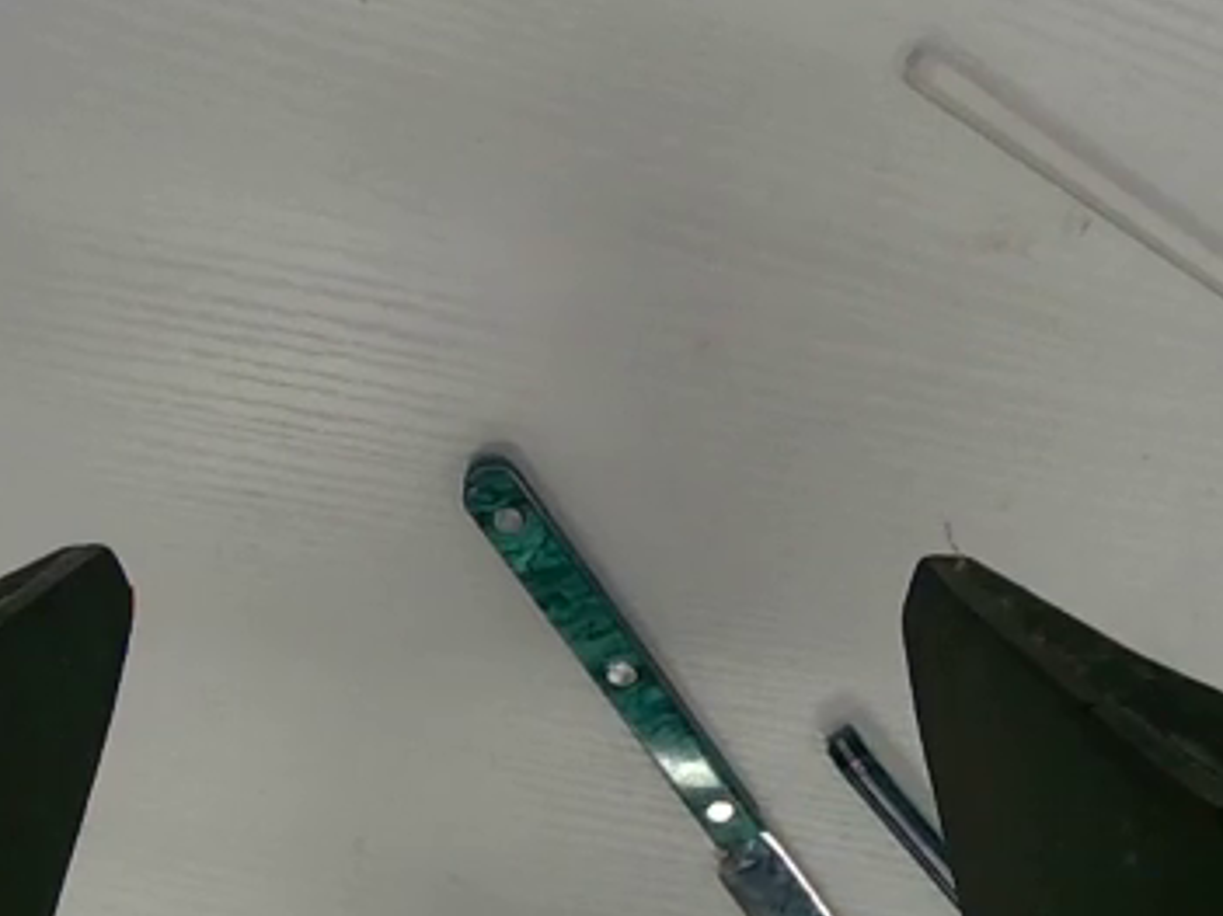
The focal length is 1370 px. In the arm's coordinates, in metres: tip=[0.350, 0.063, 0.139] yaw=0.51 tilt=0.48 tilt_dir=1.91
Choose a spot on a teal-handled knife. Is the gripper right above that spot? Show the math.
Teal-handled knife: pixel (789, 910)
Where the gripper would land: (481, 263)
Offset right in the picture ≈ 0.071 m
Offset up in the picture ≈ -0.167 m
Picture right, in the arm's axes = (cos(yaw), sin(yaw)) = (cos(0.51), sin(0.51)) = (0.873, 0.488)
Picture up, in the arm's axes = (-sin(yaw), cos(yaw)) = (-0.488, 0.873)
Move = offset right × picture right + offset up × picture up = 0.071 × (0.873, 0.488) + (-0.167) × (-0.488, 0.873) = (0.143, -0.111) m
Target = tip + move = (0.350, 0.063) + (0.143, -0.111) = (0.493, -0.048) m
Distance to move = √(0.143² + (-0.111)²) = 0.181 m
Lined up (within 0.02 m)? 0.181 ≥ 0.02, so no
